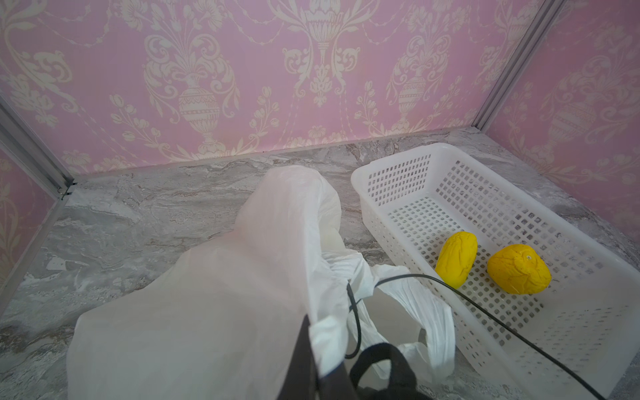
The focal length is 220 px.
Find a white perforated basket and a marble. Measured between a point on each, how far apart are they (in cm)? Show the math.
White perforated basket: at (430, 193), depth ≈ 51.3 cm
Marble: at (134, 217), depth ≈ 43.1 cm
Difference across the image ≈ 61.0 cm
Depth difference = 51.3 − 43.1 = 8.2 cm
Total distance = √(difference across the image² + depth difference²) = √(61.0² + 8.2²) = 61.5 cm
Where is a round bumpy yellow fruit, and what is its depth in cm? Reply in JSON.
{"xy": [516, 267], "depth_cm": 33.4}
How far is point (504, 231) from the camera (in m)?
0.408
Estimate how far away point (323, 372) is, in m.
0.068
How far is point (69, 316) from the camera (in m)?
0.313
